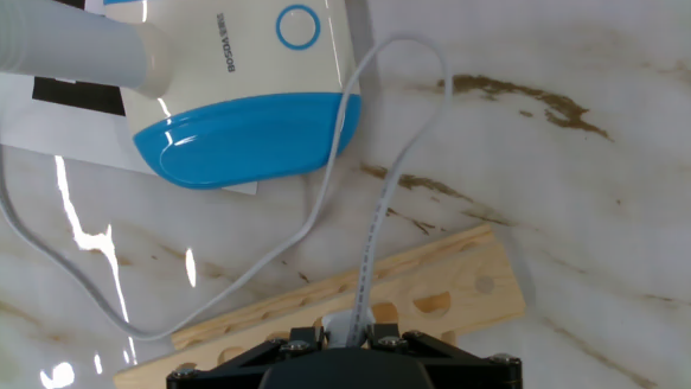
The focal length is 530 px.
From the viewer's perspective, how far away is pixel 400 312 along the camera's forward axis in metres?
0.29

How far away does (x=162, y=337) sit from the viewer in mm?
405

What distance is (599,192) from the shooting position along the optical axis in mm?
342

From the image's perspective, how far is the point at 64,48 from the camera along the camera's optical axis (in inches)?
10.40

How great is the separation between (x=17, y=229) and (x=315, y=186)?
23.3 cm

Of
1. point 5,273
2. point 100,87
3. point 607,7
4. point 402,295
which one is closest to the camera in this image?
point 402,295

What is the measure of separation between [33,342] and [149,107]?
22.5cm

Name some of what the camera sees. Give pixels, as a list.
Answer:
- power cord (373, 231)

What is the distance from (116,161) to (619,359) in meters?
0.38

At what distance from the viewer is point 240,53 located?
33.9 centimetres

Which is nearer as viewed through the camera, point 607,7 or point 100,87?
point 607,7

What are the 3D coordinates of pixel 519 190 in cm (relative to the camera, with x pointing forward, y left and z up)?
(35.0, -11.4, 0.3)

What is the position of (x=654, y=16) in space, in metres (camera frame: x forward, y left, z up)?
(0.326, -0.189, 0.109)

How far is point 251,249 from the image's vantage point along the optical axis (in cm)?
38.6

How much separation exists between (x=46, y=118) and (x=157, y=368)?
20.9 centimetres

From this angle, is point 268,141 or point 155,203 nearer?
point 268,141

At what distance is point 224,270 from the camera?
0.39 metres

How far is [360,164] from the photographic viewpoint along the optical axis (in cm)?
36.5
